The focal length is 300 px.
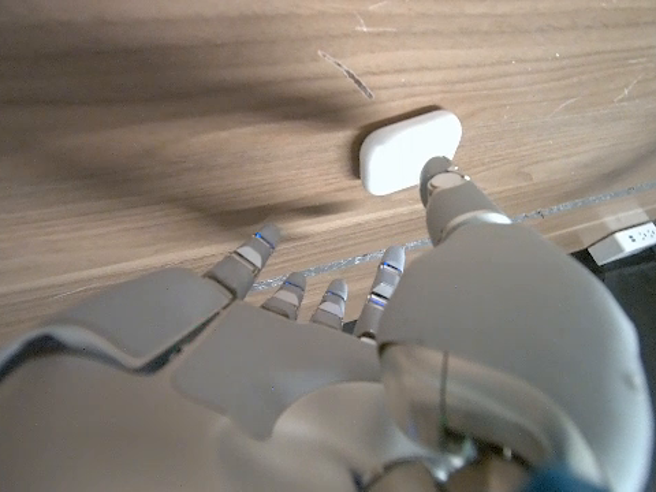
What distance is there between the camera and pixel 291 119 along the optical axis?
15.4 cm

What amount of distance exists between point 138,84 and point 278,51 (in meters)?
0.054

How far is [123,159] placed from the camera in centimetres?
14.6

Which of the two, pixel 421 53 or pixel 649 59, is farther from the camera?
pixel 649 59

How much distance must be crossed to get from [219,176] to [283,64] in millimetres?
67

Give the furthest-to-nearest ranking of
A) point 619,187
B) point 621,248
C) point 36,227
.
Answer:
point 621,248
point 619,187
point 36,227

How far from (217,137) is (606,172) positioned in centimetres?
43.0

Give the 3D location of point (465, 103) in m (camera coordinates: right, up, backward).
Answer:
(0.083, 0.079, -0.181)

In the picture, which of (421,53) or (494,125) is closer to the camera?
(421,53)

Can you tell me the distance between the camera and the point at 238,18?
0.113 meters

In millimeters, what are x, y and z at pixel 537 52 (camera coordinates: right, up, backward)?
(116, 99, -165)

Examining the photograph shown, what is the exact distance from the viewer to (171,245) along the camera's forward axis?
0.207 meters

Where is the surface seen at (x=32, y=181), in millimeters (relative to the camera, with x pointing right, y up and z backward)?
(-129, 26, -142)

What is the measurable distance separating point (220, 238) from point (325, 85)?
0.122m

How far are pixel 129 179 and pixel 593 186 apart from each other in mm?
487

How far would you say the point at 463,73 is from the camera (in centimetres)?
16.2

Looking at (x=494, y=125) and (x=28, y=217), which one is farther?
(x=494, y=125)

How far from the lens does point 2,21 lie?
0.098 metres

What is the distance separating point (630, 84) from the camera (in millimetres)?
215

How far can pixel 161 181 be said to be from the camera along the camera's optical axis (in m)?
0.162

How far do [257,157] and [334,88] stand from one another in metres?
0.053

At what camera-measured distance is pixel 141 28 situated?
10.8 centimetres

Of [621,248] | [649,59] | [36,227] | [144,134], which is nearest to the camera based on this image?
[144,134]
